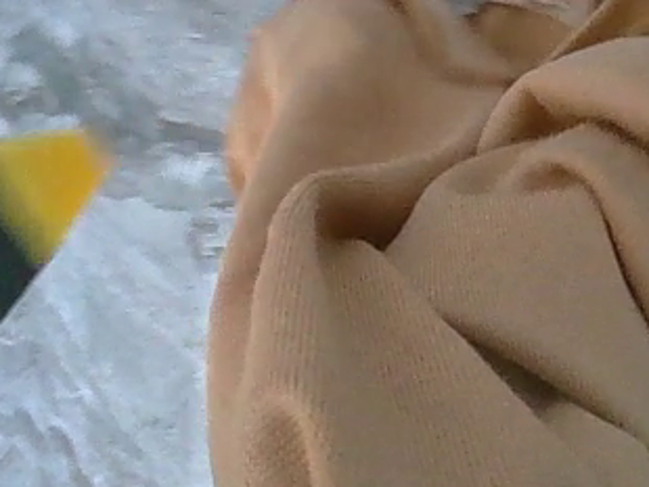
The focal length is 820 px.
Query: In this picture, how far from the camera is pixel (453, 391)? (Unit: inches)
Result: 2.9 inches or so.
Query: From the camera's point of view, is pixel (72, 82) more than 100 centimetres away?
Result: no
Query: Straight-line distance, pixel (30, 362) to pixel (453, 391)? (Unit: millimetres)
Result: Straight line: 545 millimetres.
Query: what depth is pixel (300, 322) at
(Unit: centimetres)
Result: The depth is 7.6 centimetres.
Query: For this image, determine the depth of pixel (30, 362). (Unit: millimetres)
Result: The camera is 571 millimetres from pixel (30, 362).
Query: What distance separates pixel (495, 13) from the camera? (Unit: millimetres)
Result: Its depth is about 282 millimetres.
